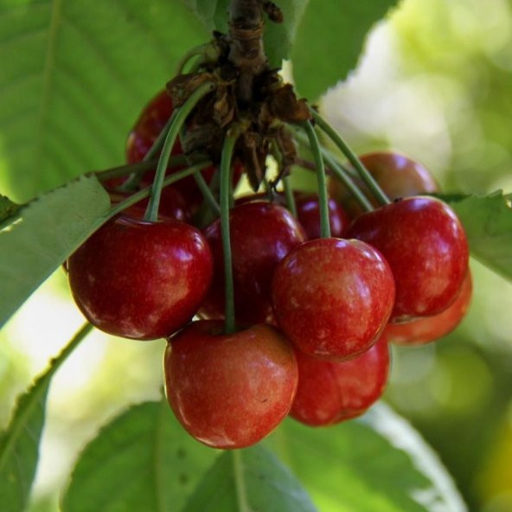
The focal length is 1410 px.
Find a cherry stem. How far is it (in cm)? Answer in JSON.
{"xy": [226, 227], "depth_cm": 23.2}
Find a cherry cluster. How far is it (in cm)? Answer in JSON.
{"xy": [274, 293], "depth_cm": 22.5}
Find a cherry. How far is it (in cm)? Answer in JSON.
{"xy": [140, 276], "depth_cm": 22.1}
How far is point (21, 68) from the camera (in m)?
0.325
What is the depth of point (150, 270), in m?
0.221
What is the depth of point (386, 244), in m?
0.236
